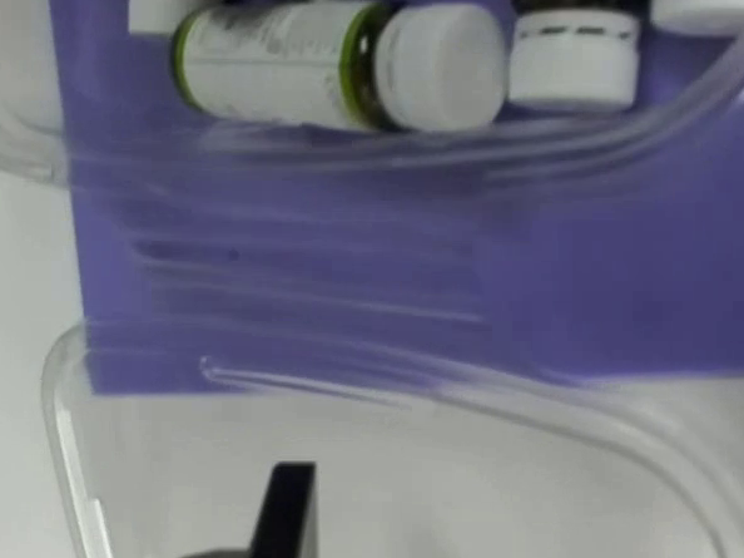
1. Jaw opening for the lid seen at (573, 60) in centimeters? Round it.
2 cm
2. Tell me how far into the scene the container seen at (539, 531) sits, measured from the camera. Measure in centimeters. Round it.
19 cm
